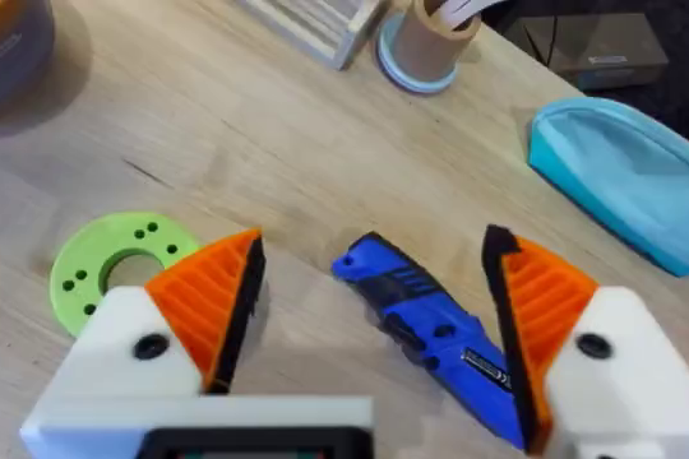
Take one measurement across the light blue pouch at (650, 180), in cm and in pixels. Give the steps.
Physical span: about 10.6 cm
Edge pixels: (613, 233), (682, 137)
Span in the image = sqrt((682 - 613)^2 + (233 - 137)^2) = 118 px
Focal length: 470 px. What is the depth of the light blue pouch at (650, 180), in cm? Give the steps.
Depth = focal length * physical span / span in the image = 470 * 10.6 / 118 = 42.2 cm
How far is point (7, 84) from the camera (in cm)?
27.4
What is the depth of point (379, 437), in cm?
32.8
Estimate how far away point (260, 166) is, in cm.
35.6
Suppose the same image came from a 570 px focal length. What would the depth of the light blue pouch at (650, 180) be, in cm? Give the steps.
Depth = focal length * physical span / span in the image = 570 * 10.6 / 118 = 51.2 cm
